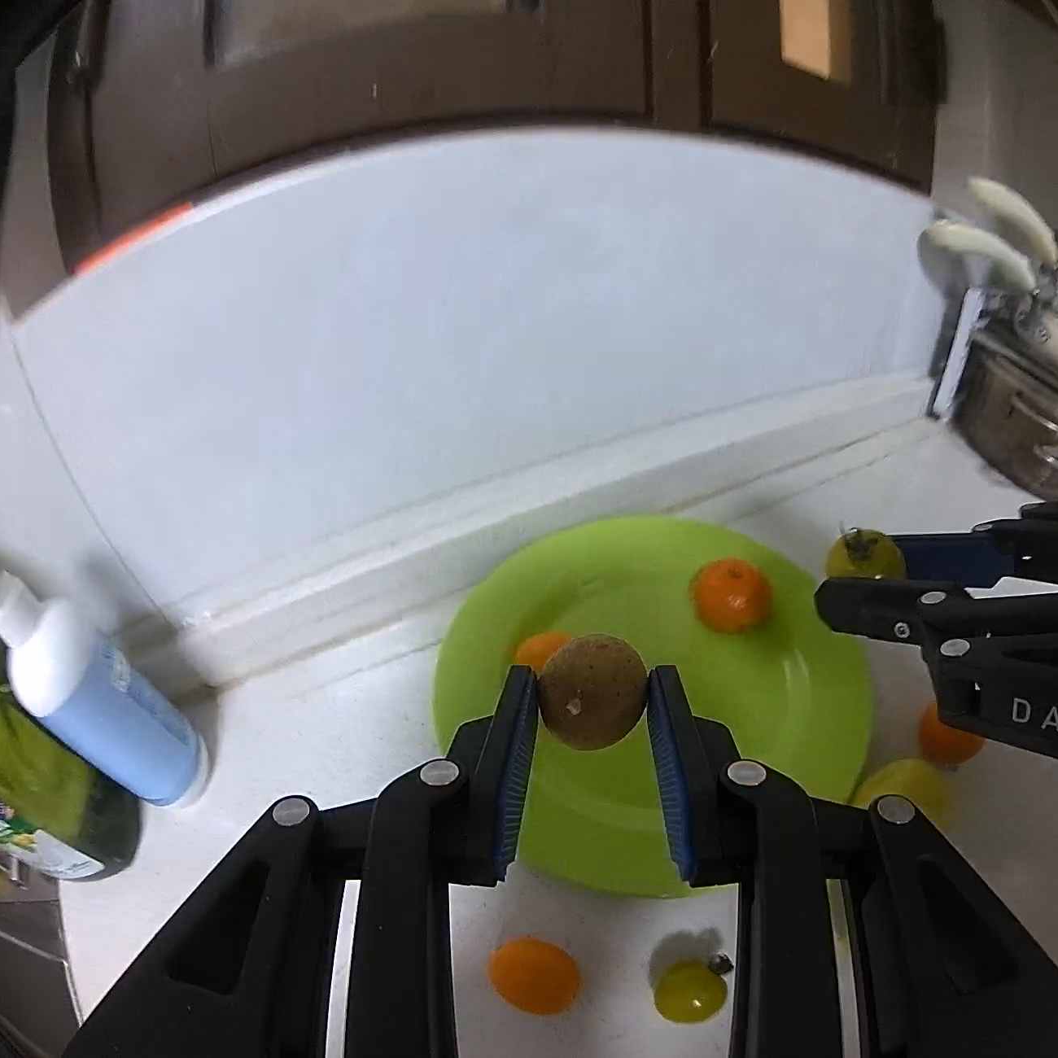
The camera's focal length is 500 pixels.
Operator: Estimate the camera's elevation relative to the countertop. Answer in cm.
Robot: 22.8 cm
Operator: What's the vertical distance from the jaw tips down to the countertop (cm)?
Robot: 11.2 cm
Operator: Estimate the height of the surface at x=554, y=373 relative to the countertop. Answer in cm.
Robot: 11.7 cm
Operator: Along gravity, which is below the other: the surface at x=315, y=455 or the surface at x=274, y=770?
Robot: the surface at x=274, y=770
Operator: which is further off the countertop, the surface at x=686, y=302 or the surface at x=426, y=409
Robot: the surface at x=686, y=302
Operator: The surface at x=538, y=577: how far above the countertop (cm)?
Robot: 1.8 cm
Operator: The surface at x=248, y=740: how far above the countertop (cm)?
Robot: 0.0 cm
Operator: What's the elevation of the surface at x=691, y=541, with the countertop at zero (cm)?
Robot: 1.9 cm
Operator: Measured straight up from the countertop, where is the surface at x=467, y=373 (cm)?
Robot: 13.0 cm
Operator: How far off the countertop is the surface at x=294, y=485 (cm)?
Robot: 10.2 cm
